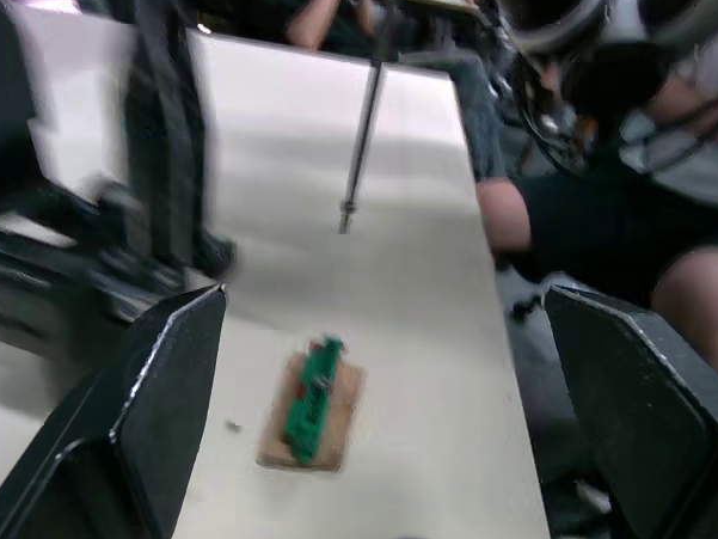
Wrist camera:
Operator: Measure pixel (695, 357) to pixel (253, 421), straight line.
A: 14.1 cm B: 4.3 cm C: 7.8 cm D: 2.4 cm
Robot: A
Operator: Measure pixel (621, 427) to pixel (212, 324), straight line.
A: 13.6 cm B: 7.6 cm
Robot: B
Operator: Measure pixel (344, 374) to pixel (135, 525), straight line.
A: 19.4 cm B: 5.3 cm C: 8.2 cm D: 12.6 cm
Robot: D
Operator: What is the depth value of pixel (594, 348)?
A: 8.4 cm B: 14.4 cm C: 24.7 cm
Robot: A
Operator: Verify: pixel (344, 374) has smaller depth from the camera than pixel (135, 525).
A: No B: Yes
Robot: A
Operator: Work out how far pixel (212, 324) is from the camera's viewpoint.
A: 9.3 cm B: 4.4 cm
Robot: A
Operator: please estimate depth for pixel (621, 427)
A: 0.8 cm B: 1.7 cm C: 3.6 cm D: 7.5 cm
Robot: D
